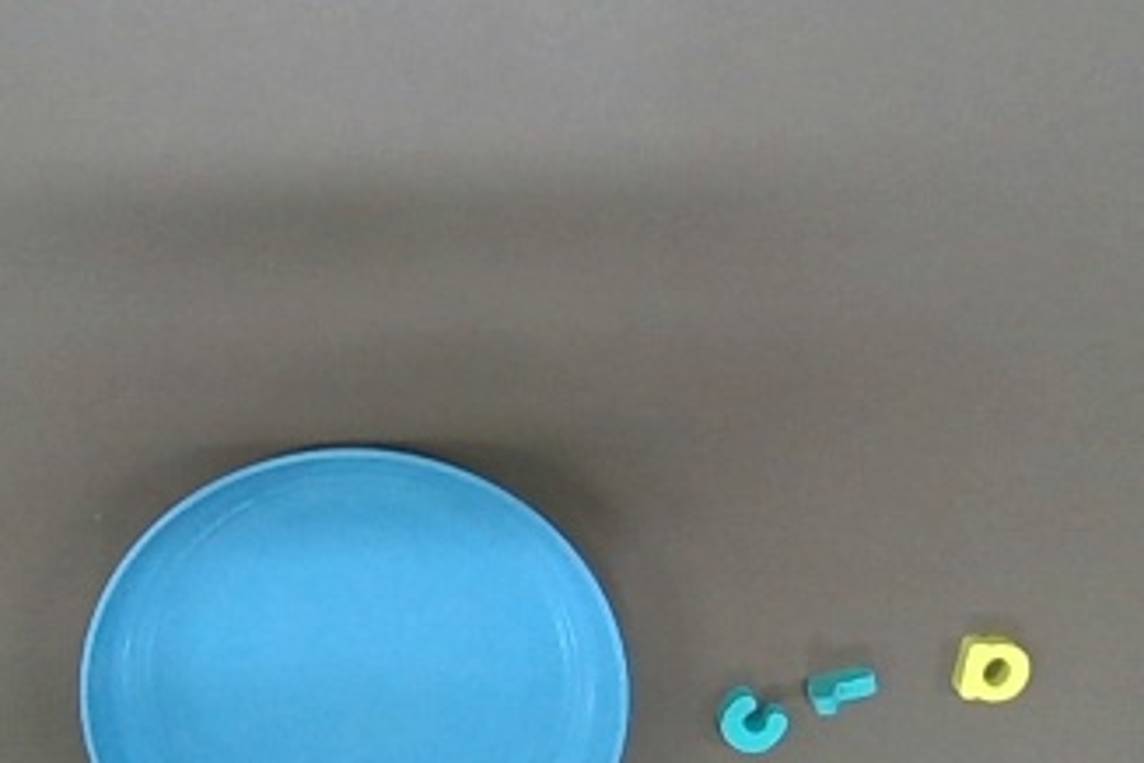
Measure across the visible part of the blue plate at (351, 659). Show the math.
Real size ≈ 19.7 cm
Opposite edges: (82, 694), (627, 694)
Size in pixels = 627 − 82 = 545 px
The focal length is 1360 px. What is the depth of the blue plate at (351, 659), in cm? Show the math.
Distance from the camera = focal length × real size ÷ size in pixels = 1360 × 19.7 ÷ 545 = 49.2 cm
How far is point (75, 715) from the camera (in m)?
0.52
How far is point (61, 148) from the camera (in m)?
0.46
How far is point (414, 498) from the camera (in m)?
0.49
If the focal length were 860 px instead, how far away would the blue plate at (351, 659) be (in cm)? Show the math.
Distance from the camera = focal length × real size ÷ size in pixels = 860 × 19.7 ÷ 545 = 31.1 cm
